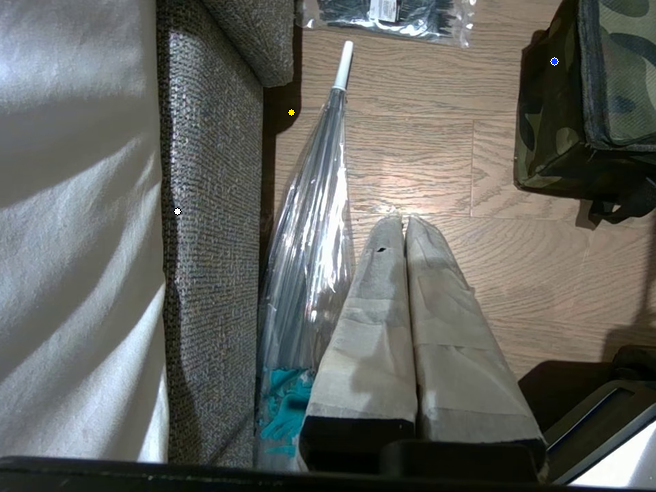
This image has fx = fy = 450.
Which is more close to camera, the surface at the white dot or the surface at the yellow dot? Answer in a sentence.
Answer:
Of the surface at the white dot and the surface at the yellow dot, the camera is closer to the surface at the white dot.
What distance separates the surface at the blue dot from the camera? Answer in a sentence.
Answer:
The distance between the lens and the surface at the blue dot is 465 millimetres.
